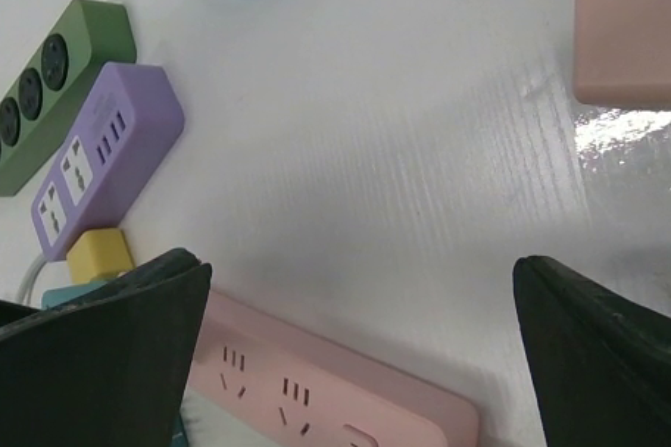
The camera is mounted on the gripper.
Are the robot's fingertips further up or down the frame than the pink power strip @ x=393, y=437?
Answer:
The robot's fingertips are further up in the frame.
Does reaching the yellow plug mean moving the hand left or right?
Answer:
Left, judging by the image.
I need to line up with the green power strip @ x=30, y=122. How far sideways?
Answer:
From here, 23.7 centimetres left.
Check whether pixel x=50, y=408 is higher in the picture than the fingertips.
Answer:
No.
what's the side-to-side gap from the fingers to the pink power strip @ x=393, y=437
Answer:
Approximately 1.2 centimetres right.
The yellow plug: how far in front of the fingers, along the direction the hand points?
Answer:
12.0 centimetres forward.
